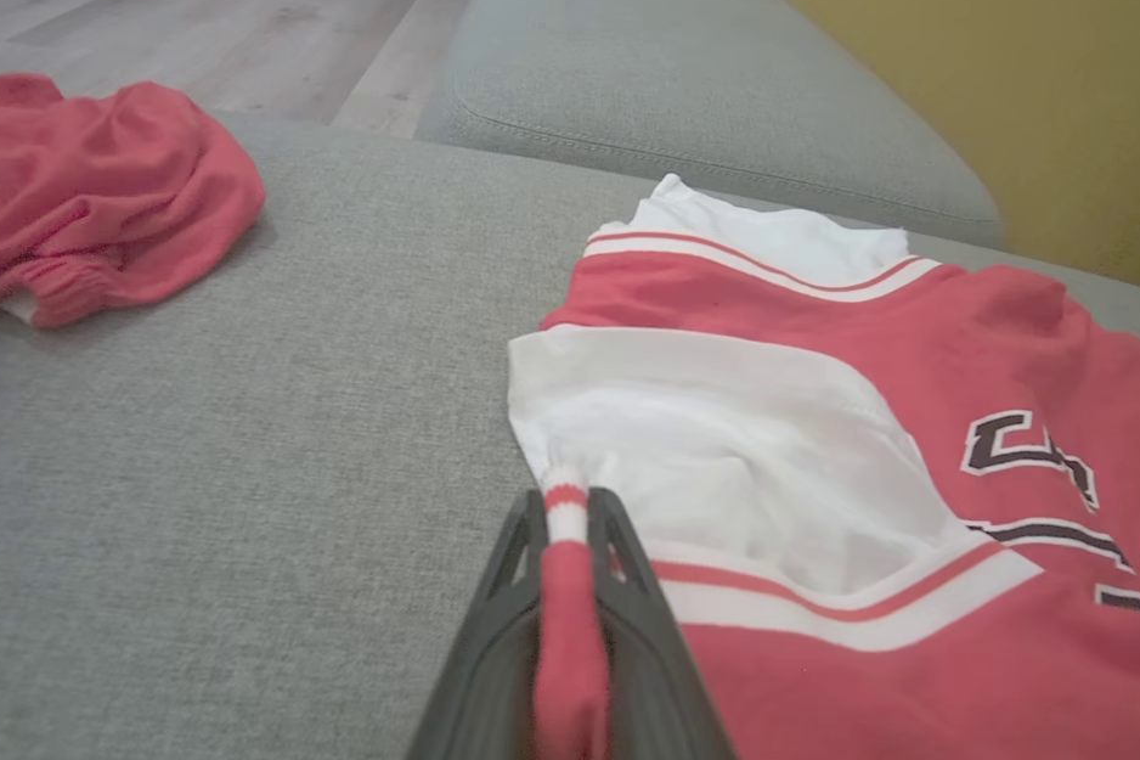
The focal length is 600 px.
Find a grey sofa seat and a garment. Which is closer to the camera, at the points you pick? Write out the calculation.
Grey sofa seat: at (643, 84), depth ≈ 50.8 cm
Garment: at (983, 506), depth ≈ 18.0 cm
Compare the depths: 18.0 < 50.8
Answer: garment
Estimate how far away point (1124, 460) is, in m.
0.213
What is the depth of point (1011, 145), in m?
0.607
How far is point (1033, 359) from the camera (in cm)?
21.4
